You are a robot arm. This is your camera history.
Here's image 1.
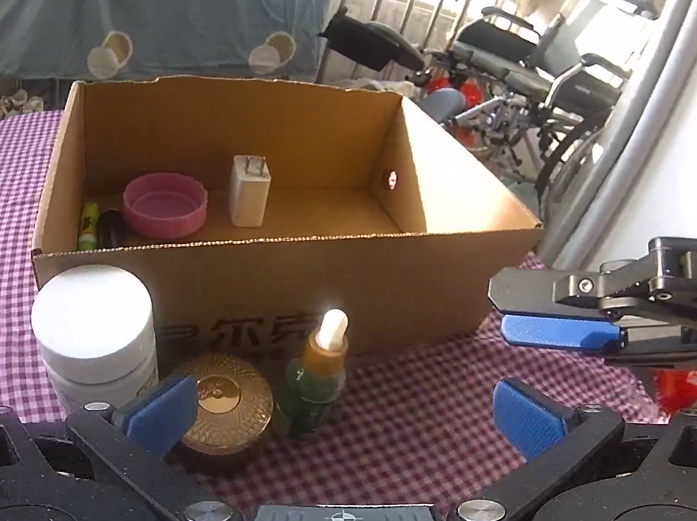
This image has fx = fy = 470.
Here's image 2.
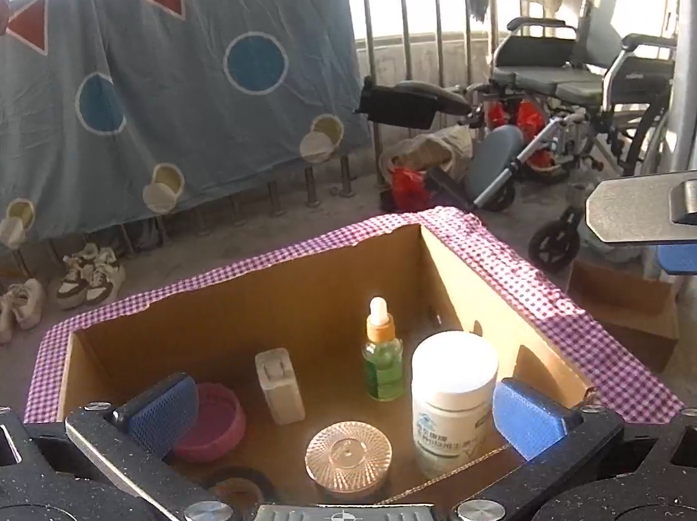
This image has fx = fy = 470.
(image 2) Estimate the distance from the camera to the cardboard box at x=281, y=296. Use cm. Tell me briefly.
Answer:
Maybe 36.1 cm.
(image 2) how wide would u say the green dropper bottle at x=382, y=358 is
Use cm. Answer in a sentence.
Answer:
It measures about 2.9 cm.
